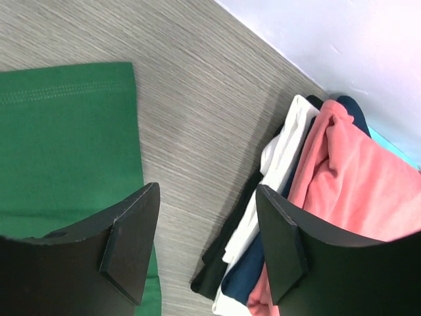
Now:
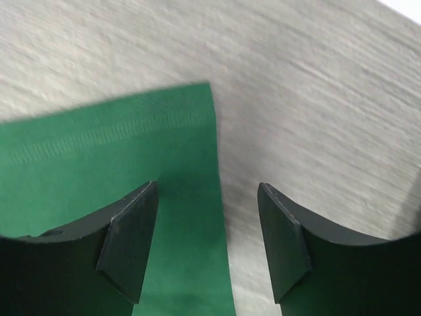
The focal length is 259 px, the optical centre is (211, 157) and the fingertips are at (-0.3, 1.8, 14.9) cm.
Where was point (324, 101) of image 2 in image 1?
[201, 76]
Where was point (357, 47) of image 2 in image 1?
[221, 43]
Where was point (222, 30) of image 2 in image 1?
[134, 21]
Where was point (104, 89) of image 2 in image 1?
[43, 53]
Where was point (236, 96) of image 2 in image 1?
[144, 67]
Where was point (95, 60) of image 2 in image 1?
[33, 29]
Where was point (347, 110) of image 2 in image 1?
[215, 82]
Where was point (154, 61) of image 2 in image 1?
[84, 36]
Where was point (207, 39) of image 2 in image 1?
[123, 26]
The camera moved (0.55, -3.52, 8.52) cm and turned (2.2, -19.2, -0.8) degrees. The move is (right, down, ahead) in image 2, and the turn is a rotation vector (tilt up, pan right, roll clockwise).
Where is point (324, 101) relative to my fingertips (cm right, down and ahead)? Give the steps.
In image 1: (201, 76)
Lens distortion: small
Without the rotation = (201, 76) rotated by (-2.2, 19.2, 0.8) degrees = (291, 84)
Parallax in x = 291 − 324 = -33 px
Pixels from centre = 291 − 211 = 80 px
Depth = (focal length × move right − pixels from centre × move ahead) ÷ parallax = (259 × 0.55 − 80 × 8.52) ÷ (-33) = (142.45 − 681.6) ÷ (-33) = -539.15 ÷ (-33) = 16.3 cm
Right of the camera = (x − centre x) × depth ÷ focal length = (324 − 211) × 16.3 ÷ 259 = 7.1 cm
Down from the camera = (y − centre y) × depth ÷ focal length = (101 − 157) × 16.3 ÷ 259 = -3.5 cm
Offset = (right, down, depth) − fingertips = (7.1, -3.5, 16.3) − (-0.3, 1.8, 14.9) = (7.4, -5.3, 1.4) cm
Between the fingers? no
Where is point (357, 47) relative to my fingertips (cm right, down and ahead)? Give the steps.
In image 1: (221, 43)
Lens distortion: small
Without the rotation = (221, 43) rotated by (-2.2, 19.2, 0.8) degrees = (313, 48)
Parallax in x = 313 − 357 = -44 px
Pixels from centre = 313 − 211 = 102 px
Depth = (focal length × move right − pixels from centre × move ahead) ÷ parallax = (259 × 0.55 − 102 × 8.52) ÷ (-44) = (142.45 − 869.04) ÷ (-44) = -726.59 ÷ (-44) = 16.5 cm
Right of the camera ≈ 9.4 cm
Down from the camera ≈ -7.2 cm
Offset = (right, down, depth) − fingertips = (9.4, -7.2, 16.5) − (-0.3, 1.8, 14.9) = (9.7, -9.0, 1.6) cm
Between the fingers? no
